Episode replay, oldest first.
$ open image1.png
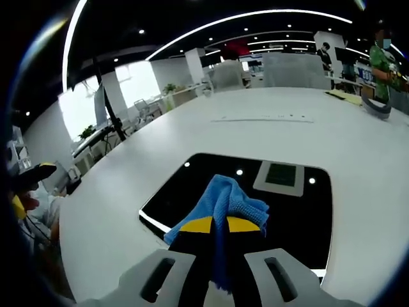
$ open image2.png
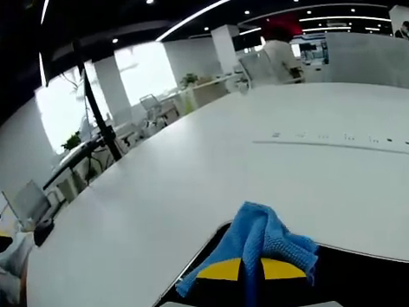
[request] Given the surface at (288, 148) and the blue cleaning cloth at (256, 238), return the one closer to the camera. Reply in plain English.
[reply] That's the blue cleaning cloth at (256, 238).
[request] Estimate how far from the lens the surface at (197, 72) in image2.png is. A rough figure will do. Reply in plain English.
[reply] Roughly 18 feet.
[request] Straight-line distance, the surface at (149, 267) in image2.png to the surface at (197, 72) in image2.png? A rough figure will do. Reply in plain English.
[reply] About 20 feet, straight-line.
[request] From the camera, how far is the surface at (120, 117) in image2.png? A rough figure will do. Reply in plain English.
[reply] I'd say 14 feet.
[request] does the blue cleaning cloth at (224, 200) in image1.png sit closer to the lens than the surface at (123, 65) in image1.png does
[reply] yes
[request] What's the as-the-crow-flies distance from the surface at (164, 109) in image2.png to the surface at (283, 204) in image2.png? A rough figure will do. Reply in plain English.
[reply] Estimated: 13 feet.
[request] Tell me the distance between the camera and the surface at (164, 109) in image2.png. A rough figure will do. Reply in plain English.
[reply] The depth is 13 feet.
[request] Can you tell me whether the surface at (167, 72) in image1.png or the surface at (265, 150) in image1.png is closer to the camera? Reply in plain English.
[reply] The nearer one is the surface at (265, 150) in image1.png.
